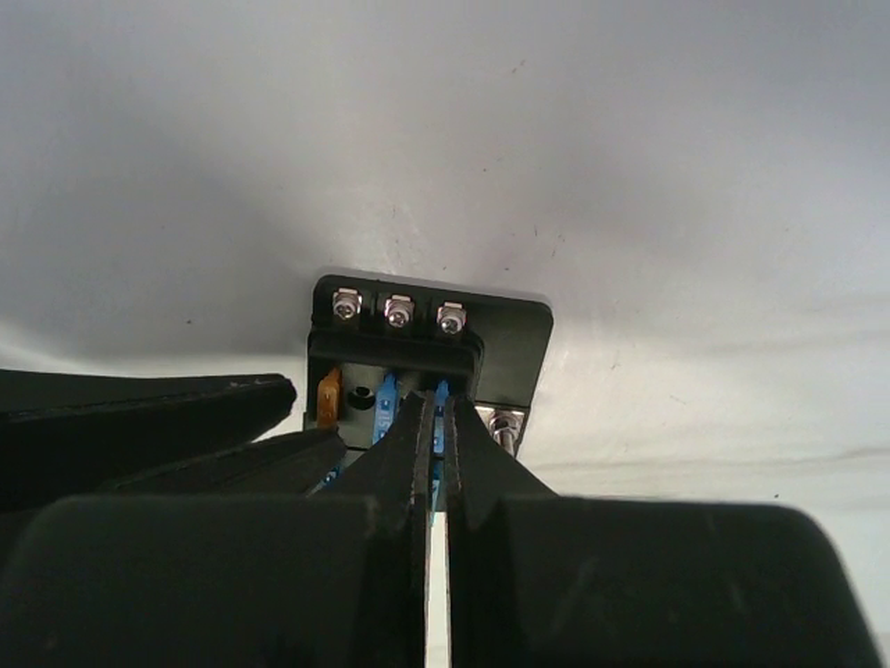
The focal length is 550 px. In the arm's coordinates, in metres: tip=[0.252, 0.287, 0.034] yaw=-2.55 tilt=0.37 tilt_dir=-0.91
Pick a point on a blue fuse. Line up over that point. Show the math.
Blue fuse: at (387, 393)
Going straight down, the gripper lands at: (430, 384)
Offset right in the image ~ -0.012 m
Offset up in the image ~ 0.001 m
Image right, in the arm's axes = (cos(yaw), sin(yaw)) = (cos(-2.55), sin(-2.55)) = (-0.830, -0.558)
Image up, in the arm's axes = (-sin(yaw), cos(yaw)) = (0.558, -0.830)
Move = offset right * image right + offset up * image up = -0.012 * (-0.830, -0.558) + 0.001 * (0.558, -0.830) = (0.011, 0.006) m
Target = tip + move = (0.252, 0.287) + (0.011, 0.006) = (0.263, 0.293) m
Length of the move = sqrt(0.011**2 + 0.006**2) = 0.013 m
Lined up already (within 0.02 m)? 0.013 < 0.02, so yes
